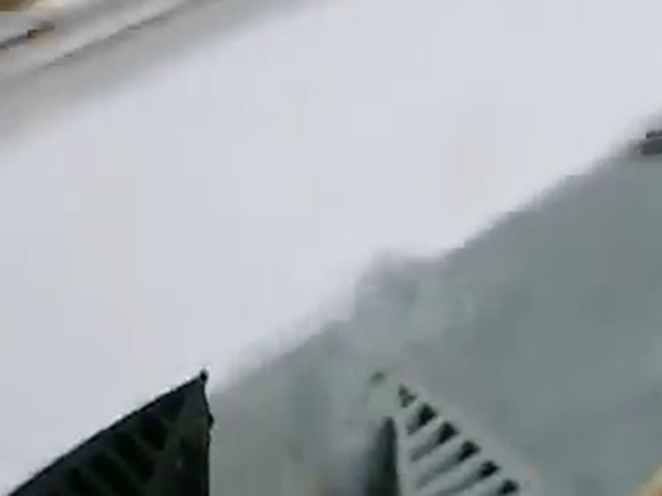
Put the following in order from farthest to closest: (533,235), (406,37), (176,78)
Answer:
(533,235) → (406,37) → (176,78)

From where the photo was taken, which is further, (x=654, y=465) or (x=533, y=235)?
(x=533, y=235)

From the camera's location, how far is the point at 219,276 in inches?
21.41

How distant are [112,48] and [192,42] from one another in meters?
0.041

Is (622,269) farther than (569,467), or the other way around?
(622,269)

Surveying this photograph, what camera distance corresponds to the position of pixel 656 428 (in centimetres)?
51.3

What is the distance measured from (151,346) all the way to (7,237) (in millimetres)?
110

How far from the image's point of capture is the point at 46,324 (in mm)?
490

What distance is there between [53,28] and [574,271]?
1.115 ft

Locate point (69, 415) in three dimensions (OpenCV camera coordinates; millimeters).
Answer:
(-135, 86, 522)

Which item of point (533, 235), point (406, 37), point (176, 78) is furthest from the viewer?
point (533, 235)

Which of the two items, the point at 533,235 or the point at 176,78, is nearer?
the point at 176,78

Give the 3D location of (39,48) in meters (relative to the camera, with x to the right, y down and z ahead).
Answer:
(-0.118, -0.081, 0.409)

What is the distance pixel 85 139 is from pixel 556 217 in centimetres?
31.6

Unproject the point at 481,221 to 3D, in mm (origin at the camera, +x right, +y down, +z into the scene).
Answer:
(94, -16, 654)

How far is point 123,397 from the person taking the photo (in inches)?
21.20

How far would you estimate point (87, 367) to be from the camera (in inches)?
20.34

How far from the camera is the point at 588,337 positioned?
1.862ft

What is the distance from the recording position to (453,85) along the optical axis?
23.29 inches

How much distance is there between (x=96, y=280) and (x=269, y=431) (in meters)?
0.124

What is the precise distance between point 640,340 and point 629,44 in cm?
21.0

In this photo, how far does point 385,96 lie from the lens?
0.563 m

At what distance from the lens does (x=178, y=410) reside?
12.6 cm
